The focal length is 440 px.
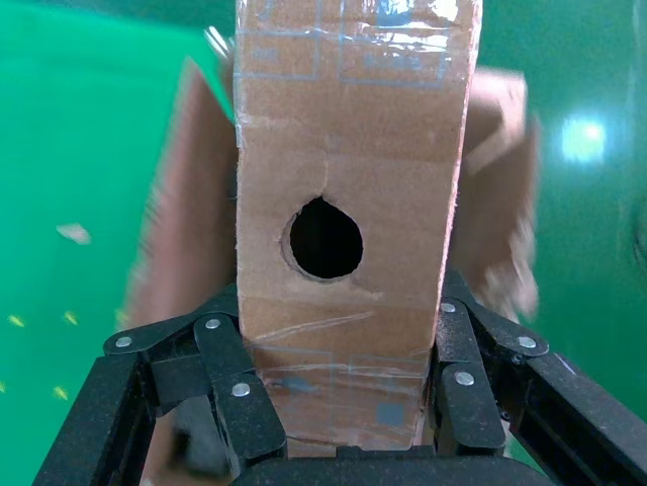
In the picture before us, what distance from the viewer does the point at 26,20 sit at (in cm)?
50.1

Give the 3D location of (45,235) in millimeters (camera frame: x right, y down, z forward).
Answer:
(-309, -8, 496)

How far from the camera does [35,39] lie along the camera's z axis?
50.1 cm

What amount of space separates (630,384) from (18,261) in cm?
71.4

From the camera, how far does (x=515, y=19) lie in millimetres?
504

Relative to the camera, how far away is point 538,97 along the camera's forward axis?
0.504 m

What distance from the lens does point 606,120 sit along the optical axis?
0.505 metres

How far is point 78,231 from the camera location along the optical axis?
1.635 feet

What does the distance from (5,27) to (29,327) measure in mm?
336

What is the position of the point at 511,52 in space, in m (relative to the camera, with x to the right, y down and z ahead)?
(0.217, -0.220, 0.504)

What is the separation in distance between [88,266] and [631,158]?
63.7 centimetres

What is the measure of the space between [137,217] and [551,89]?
497 mm

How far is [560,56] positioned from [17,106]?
62.2cm

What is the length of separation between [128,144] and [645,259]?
0.612 metres

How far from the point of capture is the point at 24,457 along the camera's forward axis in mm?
494

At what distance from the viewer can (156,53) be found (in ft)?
1.653

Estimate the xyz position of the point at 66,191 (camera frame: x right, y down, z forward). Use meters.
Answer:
(-0.288, -0.057, 0.499)

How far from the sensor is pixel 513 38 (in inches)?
19.85
